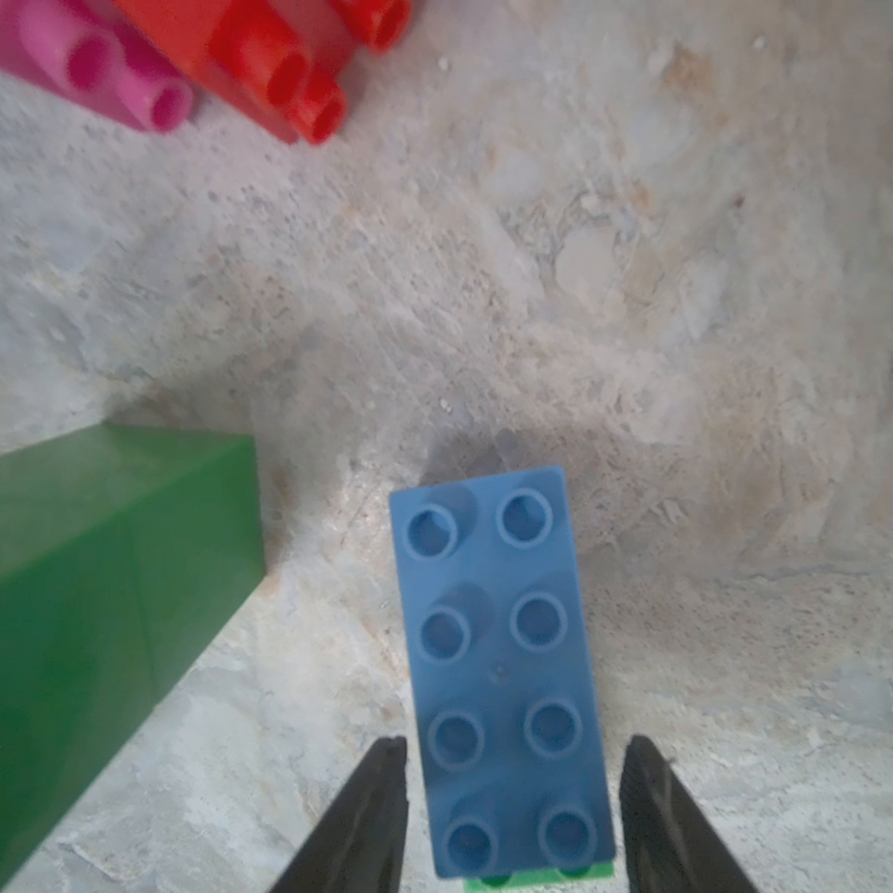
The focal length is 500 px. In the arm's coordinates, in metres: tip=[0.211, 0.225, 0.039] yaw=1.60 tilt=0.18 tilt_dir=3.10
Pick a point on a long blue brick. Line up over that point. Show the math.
Long blue brick: pixel (500, 666)
Where the gripper would land: (514, 756)
Offset right in the picture ≈ -0.002 m
Offset up in the picture ≈ 0.022 m
Picture right, in the arm's axes = (cos(yaw), sin(yaw)) = (cos(1.60), sin(1.60)) = (-0.029, 1.000)
Picture up, in the arm's axes = (-sin(yaw), cos(yaw)) = (-1.000, -0.029)
Move = offset right * picture right + offset up * picture up = -0.002 * (-0.029, 1.000) + 0.022 * (-1.000, -0.029) = (-0.022, -0.003) m
Target = tip + move = (0.211, 0.225) + (-0.022, -0.003) = (0.189, 0.222) m
Distance to move = sqrt((-0.022)^2 + (-0.003)^2) = 0.022 m
Lined up before moving (within 0.02 m)? 0.022 >= 0.02, so no
